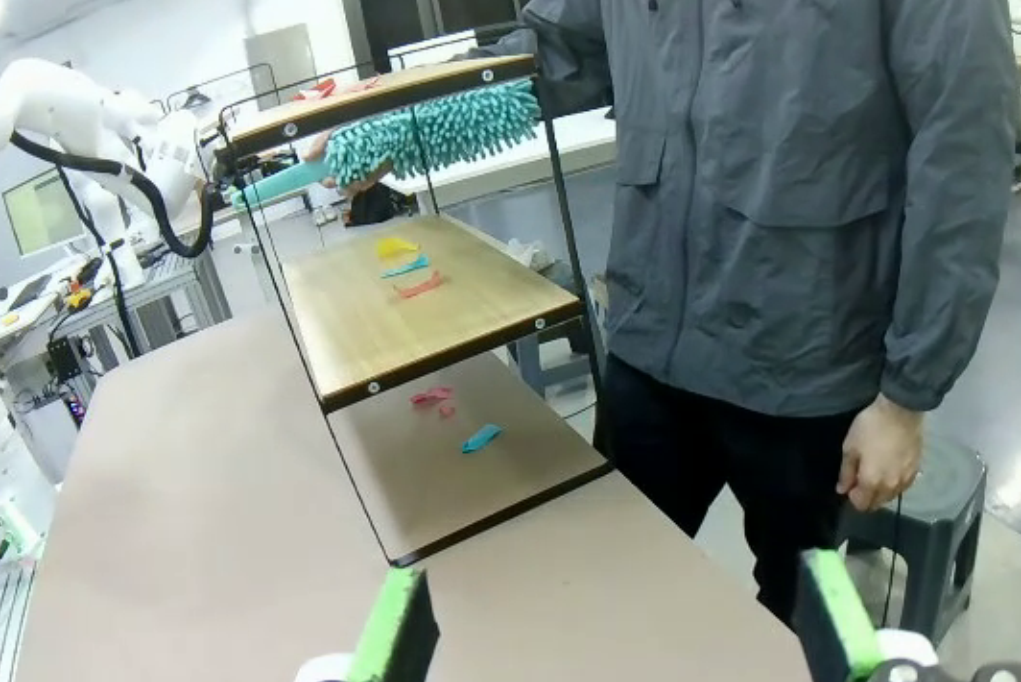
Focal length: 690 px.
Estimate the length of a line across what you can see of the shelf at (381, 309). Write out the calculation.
Actual size: about 20.1 cm
Endpoints: (300, 340), (514, 259)
Size in the image = sqrt((514 - 300)^2 + (340 - 259)^2) = 229 px
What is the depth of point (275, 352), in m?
0.944
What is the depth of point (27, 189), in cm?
219.0
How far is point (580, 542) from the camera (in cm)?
52.0
